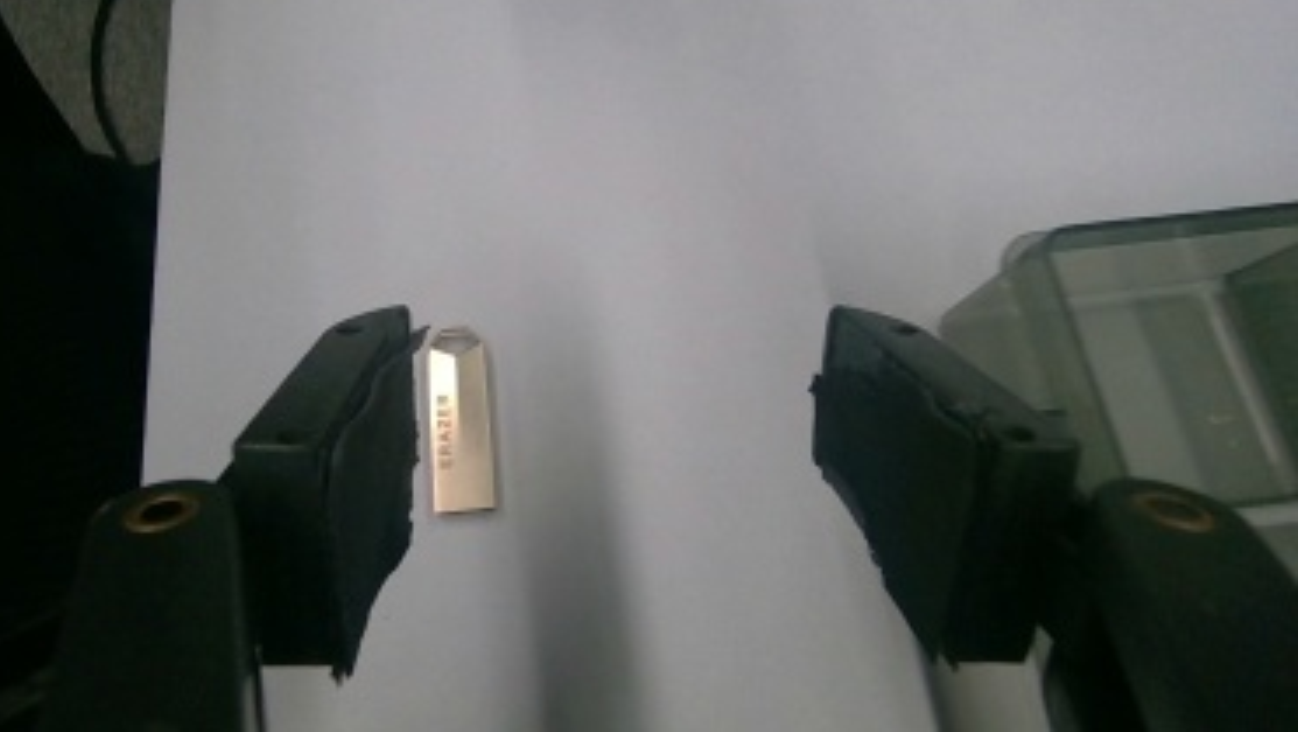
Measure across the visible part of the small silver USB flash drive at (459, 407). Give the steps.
True size ≈ 3.8 cm
Edges: (456, 330), (464, 512)
Size in pixels = √((464 − 456)² + (512 − 330)²) = 182 px
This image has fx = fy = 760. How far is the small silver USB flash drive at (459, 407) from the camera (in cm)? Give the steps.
Distance = focal length × true size / size in pixels = 760 × 3.8 / 182 = 15.9 cm
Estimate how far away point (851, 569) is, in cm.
15.0
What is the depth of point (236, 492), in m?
0.067
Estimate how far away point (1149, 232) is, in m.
0.126
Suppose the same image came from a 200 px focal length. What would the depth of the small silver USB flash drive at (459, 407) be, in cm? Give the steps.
Distance = focal length × true size / size in pixels = 200 × 3.8 / 182 = 4.2 cm
